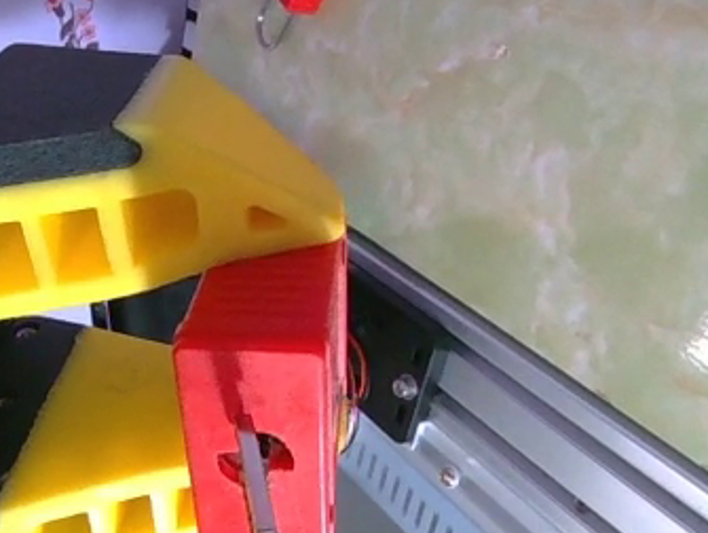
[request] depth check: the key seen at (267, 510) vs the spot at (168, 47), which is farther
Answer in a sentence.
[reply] Measured from the camera, the farther of the key seen at (267, 510) and the spot at (168, 47) is the spot at (168, 47).
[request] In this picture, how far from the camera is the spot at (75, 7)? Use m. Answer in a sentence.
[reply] The camera is separated from the spot at (75, 7) by 0.652 m.
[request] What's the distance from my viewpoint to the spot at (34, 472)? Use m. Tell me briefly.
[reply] The spot at (34, 472) sits 0.134 m from the camera.
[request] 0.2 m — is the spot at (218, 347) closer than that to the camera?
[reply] yes
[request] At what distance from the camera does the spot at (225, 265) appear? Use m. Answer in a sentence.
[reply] Along the camera's viewing axis, the spot at (225, 265) is 0.121 m out.
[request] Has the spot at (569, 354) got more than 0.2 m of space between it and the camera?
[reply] yes
